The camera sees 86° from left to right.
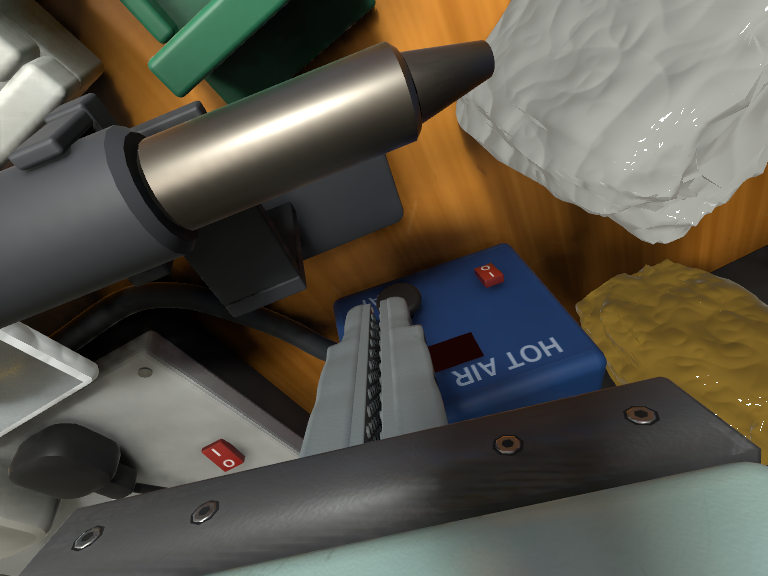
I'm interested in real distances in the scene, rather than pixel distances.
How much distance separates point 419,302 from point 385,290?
0.021 meters

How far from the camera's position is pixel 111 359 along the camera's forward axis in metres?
0.193

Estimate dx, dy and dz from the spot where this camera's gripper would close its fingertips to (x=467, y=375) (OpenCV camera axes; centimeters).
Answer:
(3.9, 2.2, 0.1)

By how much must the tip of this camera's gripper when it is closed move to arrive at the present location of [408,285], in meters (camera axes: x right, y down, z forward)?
(0.014, -0.018, 0.033)

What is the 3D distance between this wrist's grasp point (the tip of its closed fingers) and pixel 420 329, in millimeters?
47

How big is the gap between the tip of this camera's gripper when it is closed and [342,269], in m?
0.064

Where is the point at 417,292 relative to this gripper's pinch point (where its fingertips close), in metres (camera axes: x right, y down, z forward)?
(0.018, -0.015, 0.028)

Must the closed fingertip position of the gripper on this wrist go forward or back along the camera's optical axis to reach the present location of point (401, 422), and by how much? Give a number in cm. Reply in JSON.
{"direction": "back", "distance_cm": 9.1}

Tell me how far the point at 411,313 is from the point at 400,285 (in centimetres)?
1.9

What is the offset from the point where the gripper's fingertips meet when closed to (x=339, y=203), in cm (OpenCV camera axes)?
(-2.1, -5.9, 1.8)

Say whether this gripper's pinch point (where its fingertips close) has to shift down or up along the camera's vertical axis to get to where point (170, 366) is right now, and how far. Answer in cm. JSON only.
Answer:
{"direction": "down", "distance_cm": 2.0}

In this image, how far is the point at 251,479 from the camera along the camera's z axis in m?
0.072

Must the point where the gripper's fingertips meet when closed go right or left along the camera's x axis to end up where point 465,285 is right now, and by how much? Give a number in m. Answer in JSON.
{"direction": "right", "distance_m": 0.046}

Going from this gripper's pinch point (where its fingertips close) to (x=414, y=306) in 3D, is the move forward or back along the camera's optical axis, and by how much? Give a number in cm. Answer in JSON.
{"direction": "forward", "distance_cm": 2.2}

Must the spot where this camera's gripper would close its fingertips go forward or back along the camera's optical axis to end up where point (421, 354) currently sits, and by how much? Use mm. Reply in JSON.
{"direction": "back", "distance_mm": 62}

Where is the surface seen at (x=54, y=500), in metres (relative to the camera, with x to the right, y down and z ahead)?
(-0.174, 0.112, 0.218)

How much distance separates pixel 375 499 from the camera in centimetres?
6.1

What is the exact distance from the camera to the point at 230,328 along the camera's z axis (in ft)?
0.806

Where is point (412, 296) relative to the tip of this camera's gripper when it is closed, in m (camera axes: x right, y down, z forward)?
(0.016, -0.013, 0.026)
